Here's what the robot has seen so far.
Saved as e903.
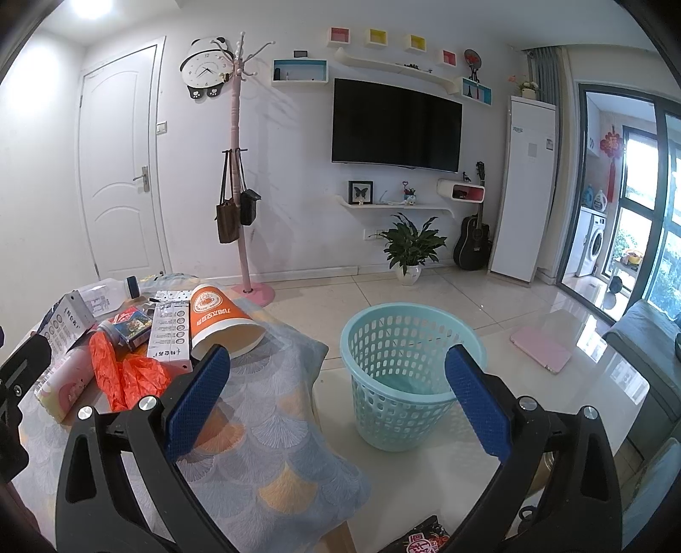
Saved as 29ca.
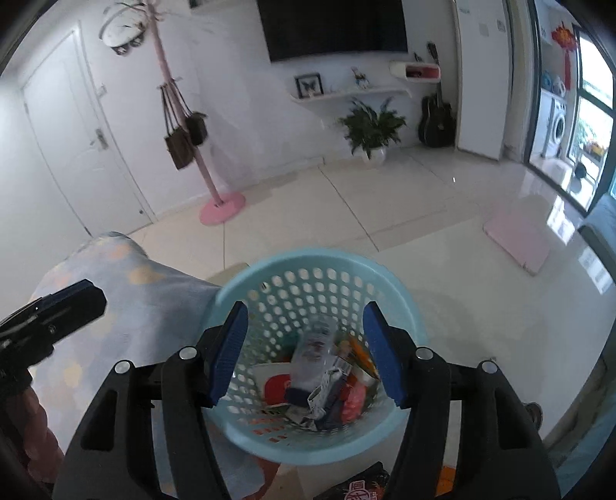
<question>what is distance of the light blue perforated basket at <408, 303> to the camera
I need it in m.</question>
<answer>0.25</answer>
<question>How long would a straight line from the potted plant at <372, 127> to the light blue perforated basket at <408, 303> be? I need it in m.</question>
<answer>1.48</answer>
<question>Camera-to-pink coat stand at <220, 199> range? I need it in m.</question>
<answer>1.62</answer>
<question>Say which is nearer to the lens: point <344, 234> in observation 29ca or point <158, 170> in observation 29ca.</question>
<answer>point <344, 234> in observation 29ca</answer>
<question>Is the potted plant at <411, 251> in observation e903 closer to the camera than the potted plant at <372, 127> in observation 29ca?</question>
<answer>nope</answer>
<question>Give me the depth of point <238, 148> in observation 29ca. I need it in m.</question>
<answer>1.60</answer>
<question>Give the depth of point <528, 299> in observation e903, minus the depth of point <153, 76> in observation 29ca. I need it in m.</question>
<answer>0.81</answer>
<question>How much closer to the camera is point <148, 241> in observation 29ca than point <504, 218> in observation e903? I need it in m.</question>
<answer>0.37</answer>
